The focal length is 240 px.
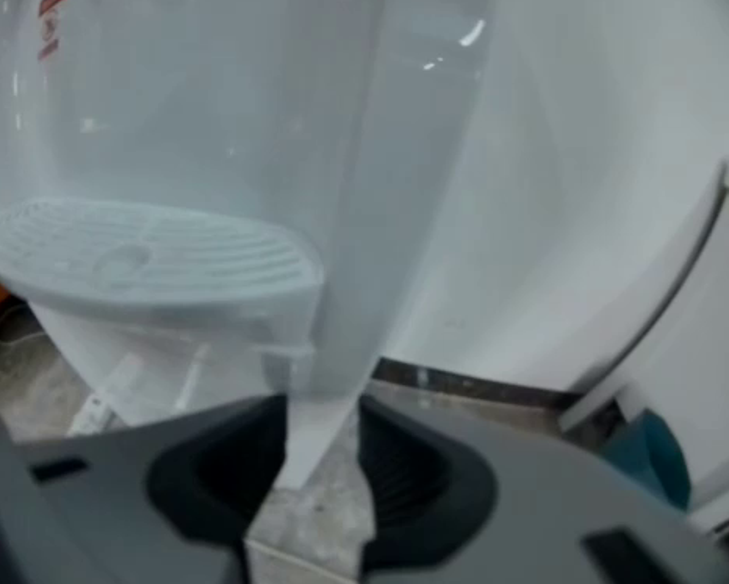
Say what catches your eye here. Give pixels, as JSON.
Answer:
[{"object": "drip tray", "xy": [149, 257]}, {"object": "cabinet door", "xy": [703, 312]}]

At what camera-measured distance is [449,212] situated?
12.59 inches

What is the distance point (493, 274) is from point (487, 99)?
25.3cm

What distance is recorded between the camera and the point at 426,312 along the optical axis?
0.428 meters

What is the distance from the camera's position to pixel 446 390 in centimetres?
57.3

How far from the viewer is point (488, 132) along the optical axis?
0.252 m

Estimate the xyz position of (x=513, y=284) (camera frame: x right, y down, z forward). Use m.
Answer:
(0.254, -0.011, 0.381)

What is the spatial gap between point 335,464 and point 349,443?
5.0 centimetres

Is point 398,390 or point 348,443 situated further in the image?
point 398,390

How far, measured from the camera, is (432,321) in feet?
1.442

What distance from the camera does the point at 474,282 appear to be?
0.385 metres

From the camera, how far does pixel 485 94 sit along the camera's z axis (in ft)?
0.738

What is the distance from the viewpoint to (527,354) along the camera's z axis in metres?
0.480

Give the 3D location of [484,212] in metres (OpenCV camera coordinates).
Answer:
(0.172, -0.109, 0.316)

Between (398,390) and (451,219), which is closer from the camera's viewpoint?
(451,219)

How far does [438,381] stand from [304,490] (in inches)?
14.64

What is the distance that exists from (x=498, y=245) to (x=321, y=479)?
491 millimetres

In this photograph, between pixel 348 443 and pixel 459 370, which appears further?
pixel 459 370
